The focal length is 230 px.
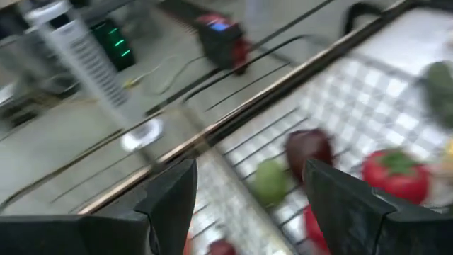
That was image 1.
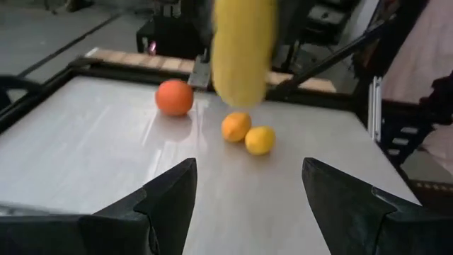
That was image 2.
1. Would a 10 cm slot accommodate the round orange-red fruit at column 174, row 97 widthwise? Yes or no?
Yes.
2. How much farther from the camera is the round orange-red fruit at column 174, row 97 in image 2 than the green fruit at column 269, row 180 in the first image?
15.9 cm.
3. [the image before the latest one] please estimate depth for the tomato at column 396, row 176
24.4 cm.
